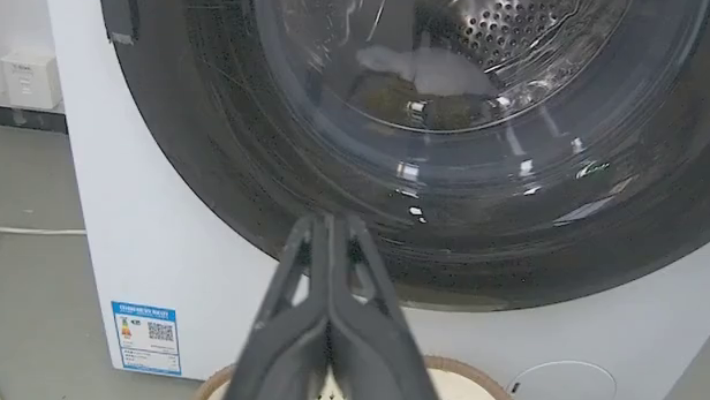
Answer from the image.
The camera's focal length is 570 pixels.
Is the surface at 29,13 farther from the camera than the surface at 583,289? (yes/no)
Yes
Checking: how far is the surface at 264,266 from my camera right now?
~0.53 meters
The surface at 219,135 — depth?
~0.43 meters
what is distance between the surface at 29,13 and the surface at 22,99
~0.17 meters
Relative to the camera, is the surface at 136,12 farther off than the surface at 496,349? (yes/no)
No
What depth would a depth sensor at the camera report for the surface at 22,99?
~1.06 meters
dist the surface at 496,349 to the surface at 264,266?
~0.25 meters
